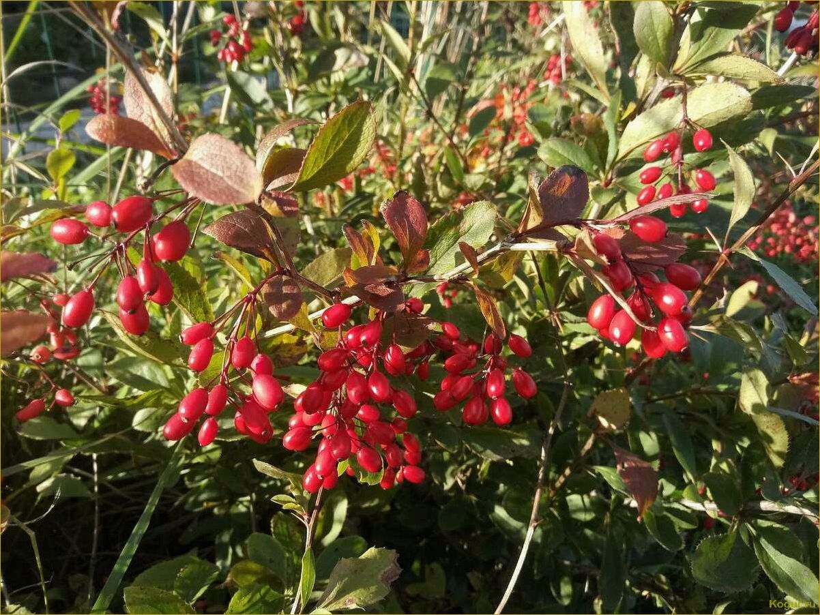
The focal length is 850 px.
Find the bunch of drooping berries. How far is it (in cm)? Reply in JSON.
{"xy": [129, 274], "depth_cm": 21.1}
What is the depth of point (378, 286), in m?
0.218
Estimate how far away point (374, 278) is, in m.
0.218
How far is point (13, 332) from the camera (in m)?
0.197
